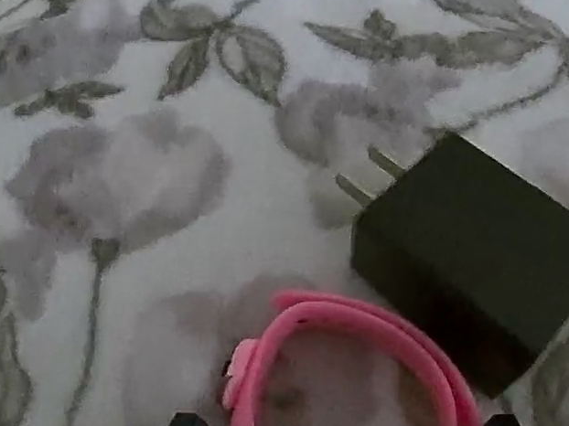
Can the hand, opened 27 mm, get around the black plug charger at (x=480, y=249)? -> no
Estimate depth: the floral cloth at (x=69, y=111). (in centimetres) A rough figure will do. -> Around 16 cm.
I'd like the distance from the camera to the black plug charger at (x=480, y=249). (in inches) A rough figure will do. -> About 5 in.
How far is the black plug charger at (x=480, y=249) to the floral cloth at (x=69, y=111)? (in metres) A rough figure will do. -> I get 0.13 m.
